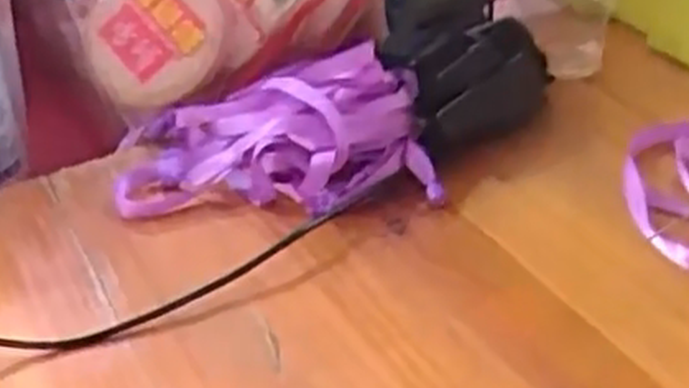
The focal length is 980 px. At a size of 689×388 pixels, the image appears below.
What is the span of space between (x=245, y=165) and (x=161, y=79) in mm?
96

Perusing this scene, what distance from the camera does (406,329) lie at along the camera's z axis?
0.396 meters

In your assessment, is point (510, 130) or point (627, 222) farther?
point (510, 130)

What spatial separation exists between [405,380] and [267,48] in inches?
11.22

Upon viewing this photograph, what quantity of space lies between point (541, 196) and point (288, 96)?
134 mm

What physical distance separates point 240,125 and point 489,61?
0.133 meters

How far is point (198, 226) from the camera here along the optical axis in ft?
1.603

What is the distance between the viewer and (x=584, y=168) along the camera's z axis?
19.13 inches

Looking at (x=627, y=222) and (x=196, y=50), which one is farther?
(x=196, y=50)

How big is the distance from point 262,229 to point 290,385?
11.0cm

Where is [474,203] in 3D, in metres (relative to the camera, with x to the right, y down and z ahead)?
(0.063, 0.004, 0.471)

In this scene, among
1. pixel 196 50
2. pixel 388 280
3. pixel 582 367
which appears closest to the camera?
pixel 582 367

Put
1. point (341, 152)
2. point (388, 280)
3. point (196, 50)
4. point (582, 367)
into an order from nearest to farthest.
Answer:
point (582, 367) → point (388, 280) → point (341, 152) → point (196, 50)

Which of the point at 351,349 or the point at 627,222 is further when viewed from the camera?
the point at 627,222

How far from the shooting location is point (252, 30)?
0.591 metres

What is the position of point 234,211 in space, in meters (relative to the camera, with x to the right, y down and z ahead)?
(-0.055, 0.009, 0.494)

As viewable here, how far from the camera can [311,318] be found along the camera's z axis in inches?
16.30

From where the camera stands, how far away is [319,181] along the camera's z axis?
1.528 ft

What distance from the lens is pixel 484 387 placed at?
371mm

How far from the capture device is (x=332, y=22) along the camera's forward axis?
1.960 feet

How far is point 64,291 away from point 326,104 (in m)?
0.152

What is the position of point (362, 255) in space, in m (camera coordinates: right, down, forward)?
(0.008, 0.028, 0.446)

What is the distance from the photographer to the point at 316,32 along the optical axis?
1.971ft
